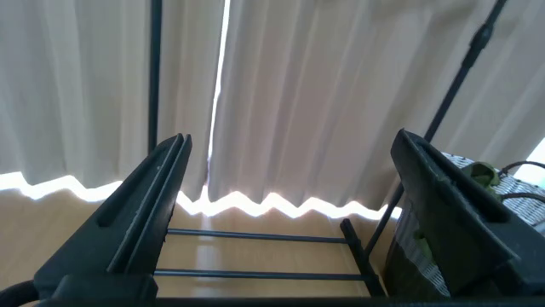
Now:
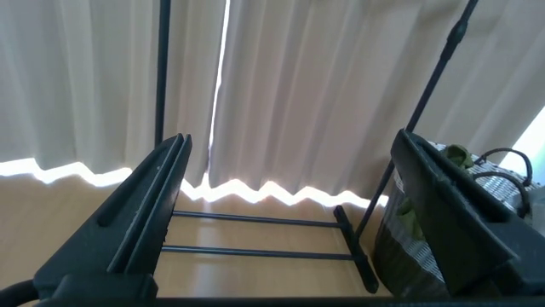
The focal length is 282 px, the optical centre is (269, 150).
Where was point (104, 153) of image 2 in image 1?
[96, 165]
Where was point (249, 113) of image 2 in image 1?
[250, 123]
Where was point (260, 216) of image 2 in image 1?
[262, 232]
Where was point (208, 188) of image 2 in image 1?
[207, 201]
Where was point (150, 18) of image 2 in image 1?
[143, 23]
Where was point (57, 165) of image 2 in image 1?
[46, 179]
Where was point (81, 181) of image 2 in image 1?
[71, 196]
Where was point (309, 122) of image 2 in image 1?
[315, 132]
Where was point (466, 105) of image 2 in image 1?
[481, 112]
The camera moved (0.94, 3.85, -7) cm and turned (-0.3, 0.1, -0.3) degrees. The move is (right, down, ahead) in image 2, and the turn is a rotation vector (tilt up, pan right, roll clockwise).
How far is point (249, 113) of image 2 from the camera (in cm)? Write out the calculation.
Match in image 1: (250, 123)
Lens distortion: small
Without the rotation = (250, 123) rotated by (0.3, -0.1, 0.3) degrees = (250, 121)
Disparity in y = 121 - 113 = 8 px, too small to triangulate
Estimated depth ≈ 106.7 cm
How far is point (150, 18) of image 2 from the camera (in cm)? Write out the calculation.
Match in image 1: (143, 23)
Lens distortion: small
Without the rotation = (143, 23) rotated by (0.3, -0.1, 0.3) degrees = (143, 20)
Disparity in x = 143 - 150 = -7 px, too small to triangulate
Estimated depth ≈ 84.2 cm
